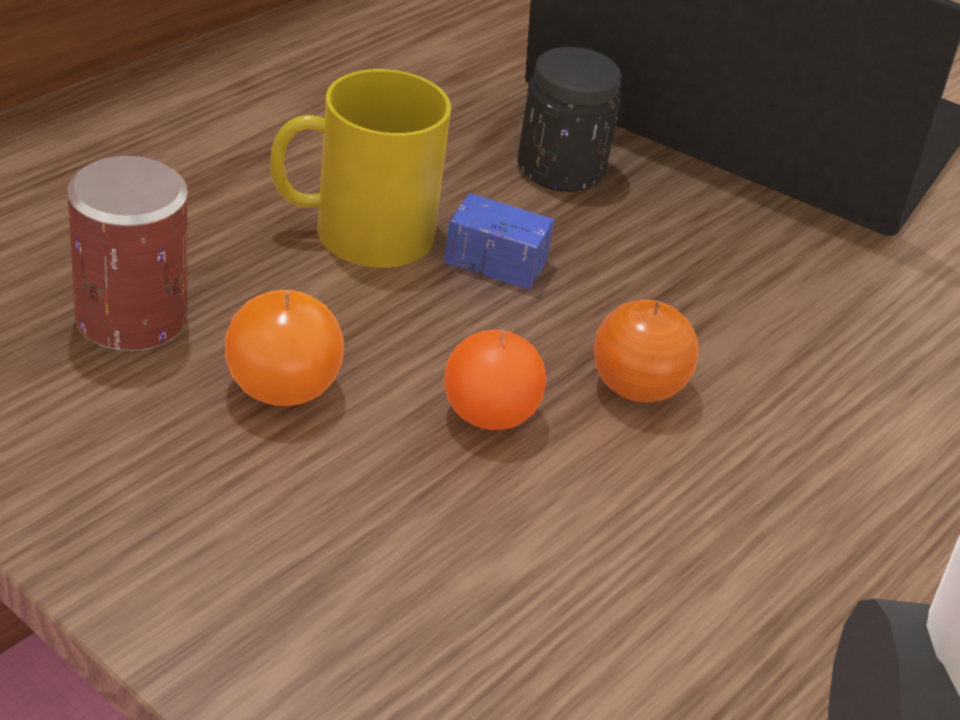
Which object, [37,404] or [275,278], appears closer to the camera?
[37,404]

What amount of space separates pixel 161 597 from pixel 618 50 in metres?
0.620

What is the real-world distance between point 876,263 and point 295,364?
49.6cm

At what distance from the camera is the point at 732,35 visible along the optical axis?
1.196 m

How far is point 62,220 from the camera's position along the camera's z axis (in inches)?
44.47

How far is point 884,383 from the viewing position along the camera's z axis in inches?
43.35

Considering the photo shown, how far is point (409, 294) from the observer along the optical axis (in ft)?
3.651

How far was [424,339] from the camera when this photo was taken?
107.7cm

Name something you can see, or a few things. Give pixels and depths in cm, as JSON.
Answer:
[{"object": "box", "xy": [498, 241], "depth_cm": 111.7}, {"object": "laptop", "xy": [783, 90], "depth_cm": 120.4}]

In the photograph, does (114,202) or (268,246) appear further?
(268,246)

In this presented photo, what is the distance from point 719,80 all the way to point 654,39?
2.41 inches

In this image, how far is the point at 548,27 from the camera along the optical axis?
4.234 feet

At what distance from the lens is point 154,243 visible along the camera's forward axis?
976mm

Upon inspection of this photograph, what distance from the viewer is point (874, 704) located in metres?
0.625

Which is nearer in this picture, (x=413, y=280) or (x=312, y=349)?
(x=312, y=349)

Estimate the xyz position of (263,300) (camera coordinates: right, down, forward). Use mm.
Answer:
(-136, -37, 981)

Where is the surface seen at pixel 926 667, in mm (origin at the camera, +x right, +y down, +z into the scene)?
(172, 119, 603)

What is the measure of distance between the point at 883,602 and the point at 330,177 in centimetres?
58.7
